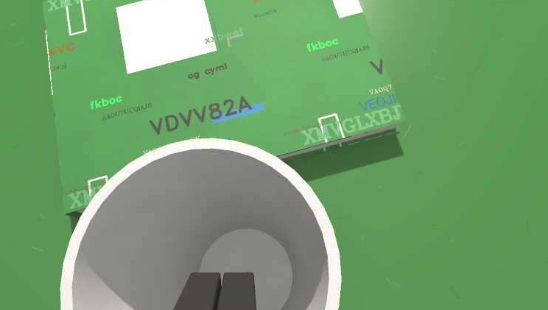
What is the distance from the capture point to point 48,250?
7.88 inches

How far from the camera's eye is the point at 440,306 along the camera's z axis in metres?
0.182

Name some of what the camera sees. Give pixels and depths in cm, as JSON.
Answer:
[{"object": "cup", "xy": [201, 230], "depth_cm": 17.2}]

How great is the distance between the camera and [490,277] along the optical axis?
0.604 feet

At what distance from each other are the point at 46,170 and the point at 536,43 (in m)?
0.268

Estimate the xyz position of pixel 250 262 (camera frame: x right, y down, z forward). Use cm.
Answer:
(-1.1, 5.0, 18.9)

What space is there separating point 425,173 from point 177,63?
0.449ft

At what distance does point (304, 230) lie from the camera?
126 millimetres

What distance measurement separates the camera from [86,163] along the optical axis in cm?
19.8

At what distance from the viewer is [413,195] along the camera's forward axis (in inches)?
7.76

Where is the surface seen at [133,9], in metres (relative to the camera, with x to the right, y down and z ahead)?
(-0.076, -0.079, 0.223)

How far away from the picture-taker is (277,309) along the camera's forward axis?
0.182 meters

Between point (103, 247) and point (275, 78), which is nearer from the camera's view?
point (103, 247)

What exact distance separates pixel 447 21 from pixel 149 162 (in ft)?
0.617

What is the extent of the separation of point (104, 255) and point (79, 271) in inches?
0.44

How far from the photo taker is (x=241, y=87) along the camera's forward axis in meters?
0.205
